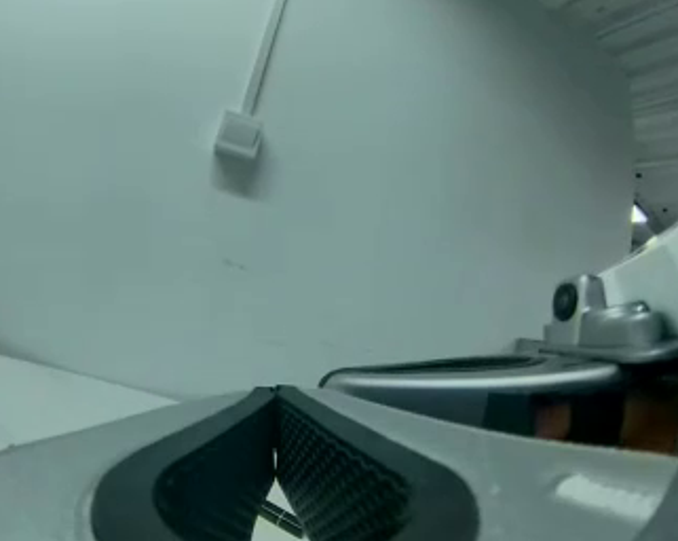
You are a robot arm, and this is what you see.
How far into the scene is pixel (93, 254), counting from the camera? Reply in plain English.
The z-distance from the camera to pixel (93, 254) is 0.521 m.
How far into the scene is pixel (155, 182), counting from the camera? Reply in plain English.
The z-distance from the camera to pixel (155, 182) is 0.555 m.
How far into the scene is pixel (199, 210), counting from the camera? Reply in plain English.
The z-distance from the camera to pixel (199, 210) is 0.601 m.
